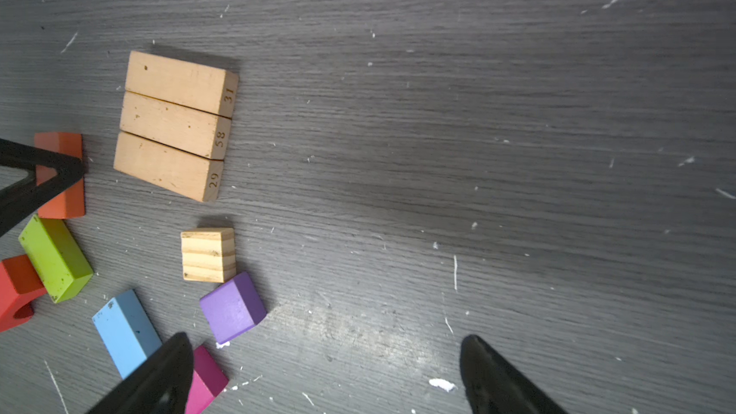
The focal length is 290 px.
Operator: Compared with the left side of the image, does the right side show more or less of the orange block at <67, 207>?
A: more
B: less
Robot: B
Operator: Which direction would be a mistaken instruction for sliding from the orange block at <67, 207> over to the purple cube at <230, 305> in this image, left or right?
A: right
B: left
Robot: B
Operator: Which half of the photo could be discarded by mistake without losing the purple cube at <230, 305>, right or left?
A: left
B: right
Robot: B
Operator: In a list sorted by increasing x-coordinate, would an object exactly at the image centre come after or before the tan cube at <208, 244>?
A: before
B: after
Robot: B
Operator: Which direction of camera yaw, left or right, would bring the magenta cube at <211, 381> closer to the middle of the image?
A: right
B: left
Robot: B
